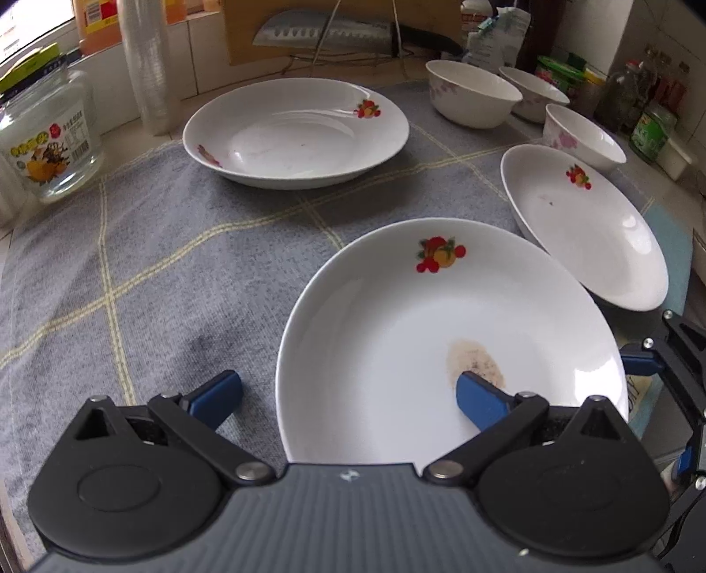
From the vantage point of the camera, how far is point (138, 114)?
301 millimetres

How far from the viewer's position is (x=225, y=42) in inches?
9.55

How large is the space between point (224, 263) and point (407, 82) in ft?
1.194

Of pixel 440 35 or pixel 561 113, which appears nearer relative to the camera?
pixel 561 113

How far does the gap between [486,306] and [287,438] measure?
132 mm

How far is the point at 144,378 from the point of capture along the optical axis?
0.470ft

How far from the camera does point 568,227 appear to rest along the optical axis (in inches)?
9.14

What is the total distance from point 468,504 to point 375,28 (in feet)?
1.426

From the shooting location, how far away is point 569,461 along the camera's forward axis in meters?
0.053

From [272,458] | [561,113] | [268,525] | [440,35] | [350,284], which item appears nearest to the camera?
[268,525]

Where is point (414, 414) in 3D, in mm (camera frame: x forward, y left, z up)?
(144, -30, -55)

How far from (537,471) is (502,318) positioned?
136 mm

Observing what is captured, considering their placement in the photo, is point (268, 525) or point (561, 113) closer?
point (268, 525)

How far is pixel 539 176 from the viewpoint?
0.253 m

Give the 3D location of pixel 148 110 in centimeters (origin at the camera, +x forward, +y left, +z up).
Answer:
(25.2, 20.6, 19.1)

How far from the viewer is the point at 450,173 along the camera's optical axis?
25.7 cm

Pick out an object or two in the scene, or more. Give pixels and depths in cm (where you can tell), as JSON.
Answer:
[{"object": "grey cloth", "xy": [155, 265], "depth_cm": 18.1}, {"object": "wire rack", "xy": [326, 33]}, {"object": "glass jar", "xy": [44, 136]}, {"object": "white stained plate", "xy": [397, 335], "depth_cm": 16.6}, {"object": "brown stain", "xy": [475, 361], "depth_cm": 16.1}]

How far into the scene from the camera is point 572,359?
0.156 metres
